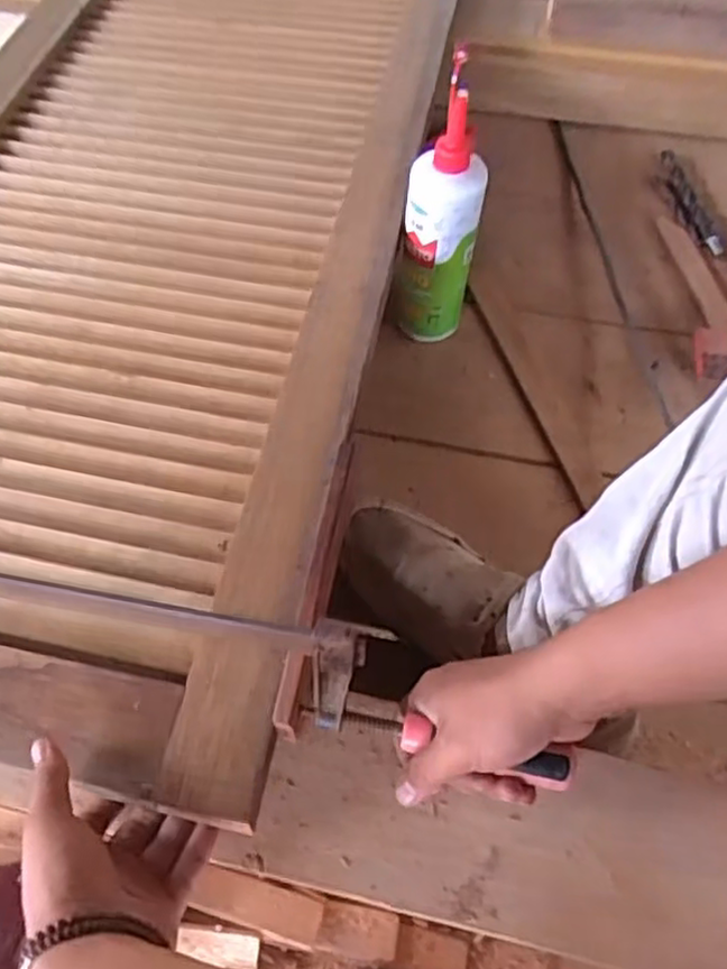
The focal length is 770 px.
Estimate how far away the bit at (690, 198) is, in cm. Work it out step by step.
Endpoints: (660, 153), (726, 259)
Physical span ≈ 14.8 cm
Span in pixels = √((726 - 660)² + (259 - 153)²) = 125 px
Distance from the camera = focal length × physical span / span in pixels = 770 × 14.8 / 125 = 91.2 cm
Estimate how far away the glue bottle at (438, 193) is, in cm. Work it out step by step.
Endpoints: (465, 46), (422, 343)
Physical span ≈ 28.6 cm
Span in pixels = √((465 - 422)² + (343 - 46)²) = 300 px
Distance from the camera = focal length × physical span / span in pixels = 770 × 28.6 / 300 = 73.4 cm
